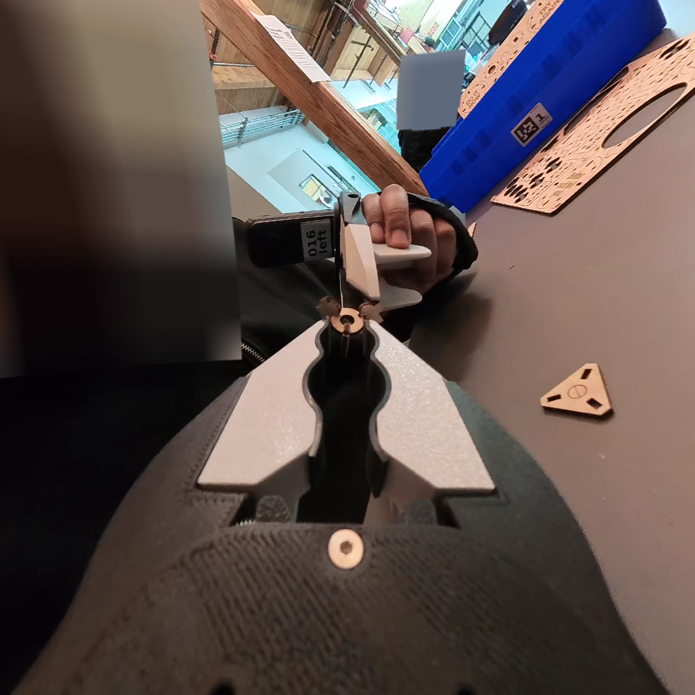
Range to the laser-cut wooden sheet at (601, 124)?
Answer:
About 0.289 metres.
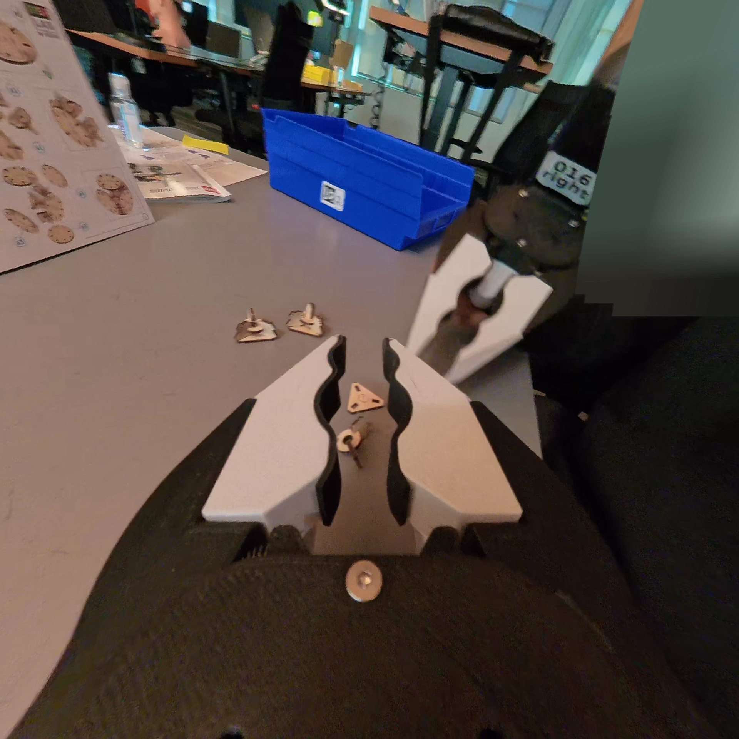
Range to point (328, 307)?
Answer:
About 0.312 metres.
